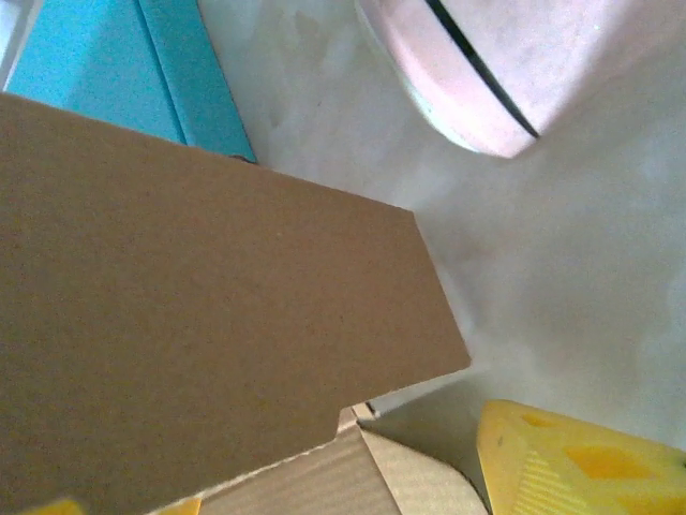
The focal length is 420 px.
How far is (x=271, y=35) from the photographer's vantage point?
0.524 ft

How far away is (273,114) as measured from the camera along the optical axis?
0.161 m

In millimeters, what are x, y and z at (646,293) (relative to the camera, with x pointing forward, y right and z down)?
(97, 70, 7)

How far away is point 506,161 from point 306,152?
71 mm

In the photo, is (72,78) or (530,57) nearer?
(530,57)

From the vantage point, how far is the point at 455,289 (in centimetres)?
12.3

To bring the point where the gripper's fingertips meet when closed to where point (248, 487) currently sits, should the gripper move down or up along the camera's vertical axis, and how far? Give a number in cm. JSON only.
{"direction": "down", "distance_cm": 6.2}

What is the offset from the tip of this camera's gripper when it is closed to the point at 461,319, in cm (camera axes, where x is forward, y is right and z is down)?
(2.9, 3.4, -1.9)

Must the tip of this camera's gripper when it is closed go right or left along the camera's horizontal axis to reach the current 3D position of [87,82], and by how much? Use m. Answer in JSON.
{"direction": "left", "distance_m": 0.112}

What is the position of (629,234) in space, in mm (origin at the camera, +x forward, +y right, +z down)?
(98, 67, -6)

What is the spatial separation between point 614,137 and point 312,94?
96 millimetres

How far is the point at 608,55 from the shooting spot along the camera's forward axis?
6.7 cm

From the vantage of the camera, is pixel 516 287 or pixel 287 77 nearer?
pixel 516 287

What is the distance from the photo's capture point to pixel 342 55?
5.57 inches

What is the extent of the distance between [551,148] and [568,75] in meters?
0.041

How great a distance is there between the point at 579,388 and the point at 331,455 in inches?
3.45

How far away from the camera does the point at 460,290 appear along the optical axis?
12.2cm

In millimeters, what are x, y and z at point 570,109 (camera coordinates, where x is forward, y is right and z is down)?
(78, 42, -28)

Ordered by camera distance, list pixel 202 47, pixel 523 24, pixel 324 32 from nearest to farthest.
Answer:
pixel 523 24, pixel 324 32, pixel 202 47

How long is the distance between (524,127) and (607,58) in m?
0.016

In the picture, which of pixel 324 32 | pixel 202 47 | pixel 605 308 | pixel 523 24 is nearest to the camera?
pixel 523 24

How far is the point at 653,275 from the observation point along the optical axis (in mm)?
96

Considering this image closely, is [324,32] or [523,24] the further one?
[324,32]

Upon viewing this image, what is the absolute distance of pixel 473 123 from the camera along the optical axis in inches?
3.03

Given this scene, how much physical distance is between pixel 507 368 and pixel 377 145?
7.8 centimetres

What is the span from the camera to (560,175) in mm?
106

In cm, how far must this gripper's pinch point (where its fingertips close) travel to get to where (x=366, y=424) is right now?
5.5
